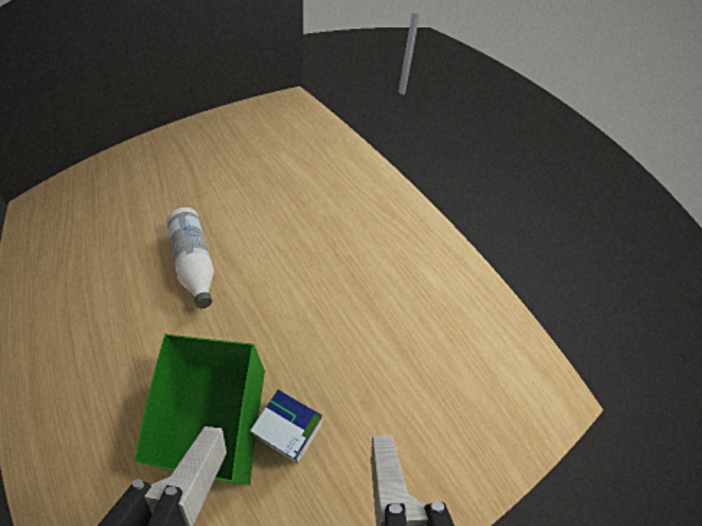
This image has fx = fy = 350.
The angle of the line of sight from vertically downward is 38 degrees.
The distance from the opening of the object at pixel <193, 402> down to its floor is 4.1 in.
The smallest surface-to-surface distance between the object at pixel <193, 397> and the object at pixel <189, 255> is 3.5 in.
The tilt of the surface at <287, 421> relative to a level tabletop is 0 degrees.
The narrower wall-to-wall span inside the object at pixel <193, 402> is 5.2 in.
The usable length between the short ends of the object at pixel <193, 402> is 7.1 in.
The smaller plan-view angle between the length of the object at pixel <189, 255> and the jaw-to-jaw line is 63 degrees.
